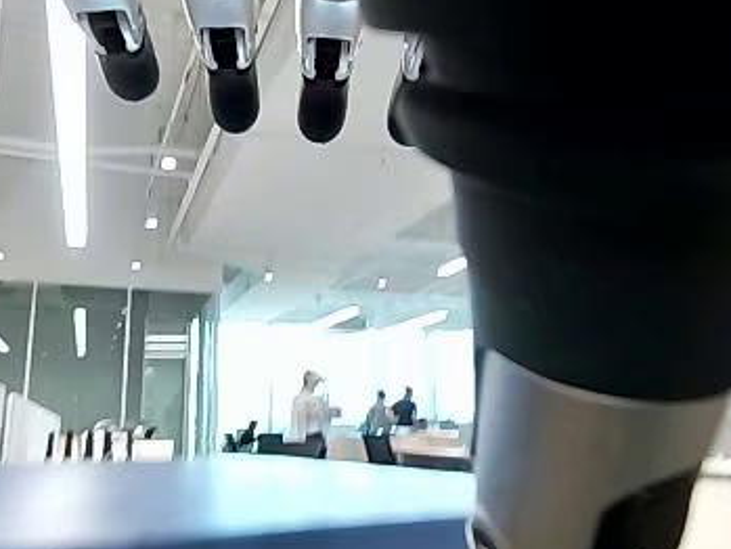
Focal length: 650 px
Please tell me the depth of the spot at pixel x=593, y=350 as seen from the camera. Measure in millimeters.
About 69 mm
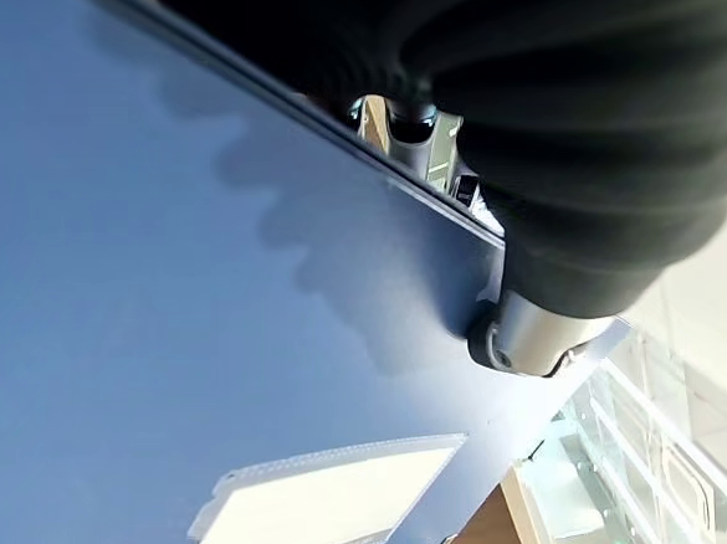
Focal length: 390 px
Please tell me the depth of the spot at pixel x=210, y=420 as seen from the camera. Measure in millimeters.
About 87 mm
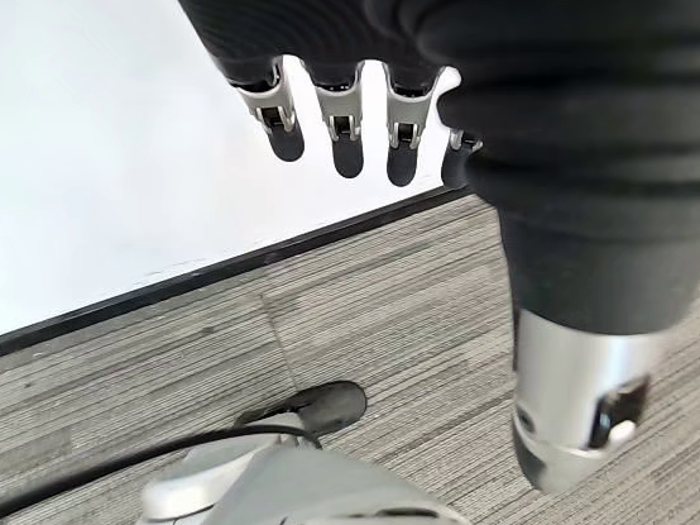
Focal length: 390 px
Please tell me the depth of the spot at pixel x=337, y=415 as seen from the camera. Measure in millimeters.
About 554 mm
